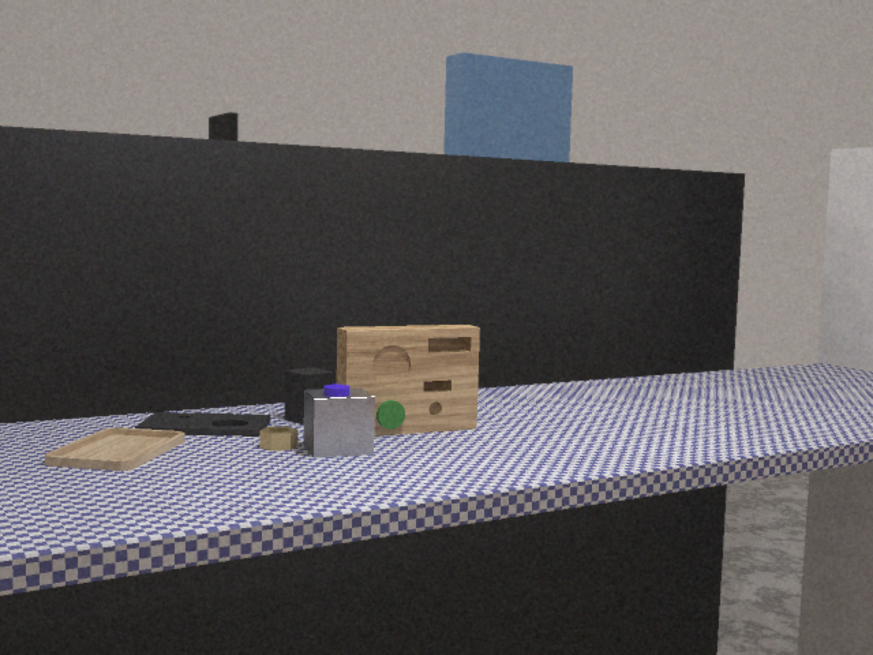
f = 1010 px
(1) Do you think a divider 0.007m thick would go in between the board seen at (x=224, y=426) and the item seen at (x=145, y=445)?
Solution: yes
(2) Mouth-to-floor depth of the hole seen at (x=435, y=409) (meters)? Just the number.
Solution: 0.009
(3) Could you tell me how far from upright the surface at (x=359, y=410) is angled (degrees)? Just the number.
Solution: 0
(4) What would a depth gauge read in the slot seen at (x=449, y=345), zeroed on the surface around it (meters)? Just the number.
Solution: 0.024
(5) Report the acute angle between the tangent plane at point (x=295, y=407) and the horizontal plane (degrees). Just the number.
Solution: 90
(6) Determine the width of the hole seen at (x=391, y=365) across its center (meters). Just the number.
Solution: 0.050
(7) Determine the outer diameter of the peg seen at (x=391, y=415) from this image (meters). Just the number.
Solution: 0.036
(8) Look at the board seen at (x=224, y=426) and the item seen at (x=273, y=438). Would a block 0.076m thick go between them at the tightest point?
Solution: no
